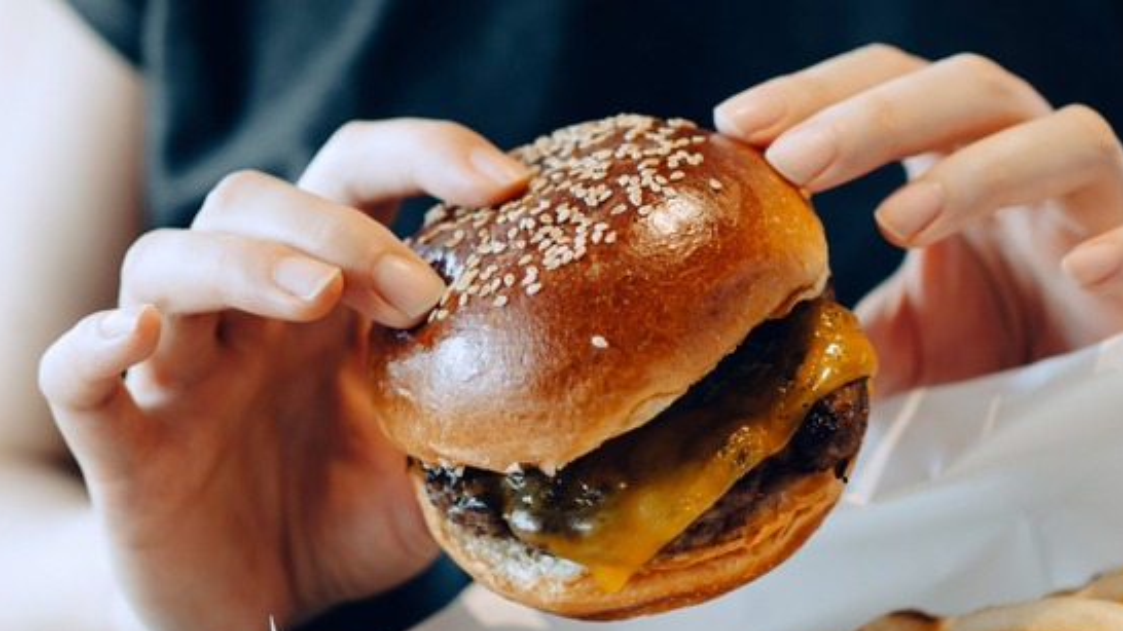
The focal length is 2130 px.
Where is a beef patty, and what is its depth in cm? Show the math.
Location: (729, 510)
Edge pixels: (441, 510), (860, 444)
Apparent span = √((860 − 441)² + (510 − 444)²) = 424 px
Real span ≈ 9.5 cm
Distance from the camera = focal length × real span / apparent span = 2130 × 9.5 / 424 = 47.7 cm
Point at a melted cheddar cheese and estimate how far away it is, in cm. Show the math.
Location: (690, 449)
Edge pixels: (546, 547), (858, 329)
Apparent span = √((858 − 546)² + (547 − 329)²) = 381 px
Real span ≈ 8.4 cm
Distance from the camera = focal length × real span / apparent span = 2130 × 8.4 / 381 = 47.0 cm
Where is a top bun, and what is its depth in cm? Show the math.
Location: (593, 292)
Edge pixels: (383, 424), (782, 177)
Apparent span = √((782 − 383)² + (424 − 177)²) = 469 px
Real span ≈ 10.1 cm
Distance from the camera = focal length × real span / apparent span = 2130 × 10.1 / 469 = 45.9 cm
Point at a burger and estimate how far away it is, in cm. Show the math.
Location: (626, 375)
Edge pixels: (531, 605), (729, 140)
Apparent span = √((729 − 531)² + (605 − 140)²) = 505 px
Real span ≈ 11.1 cm
Distance from the camera = focal length × real span / apparent span = 2130 × 11.1 / 505 = 46.8 cm
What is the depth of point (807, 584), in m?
0.552
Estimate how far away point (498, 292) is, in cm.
45.9
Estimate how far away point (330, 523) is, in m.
0.597
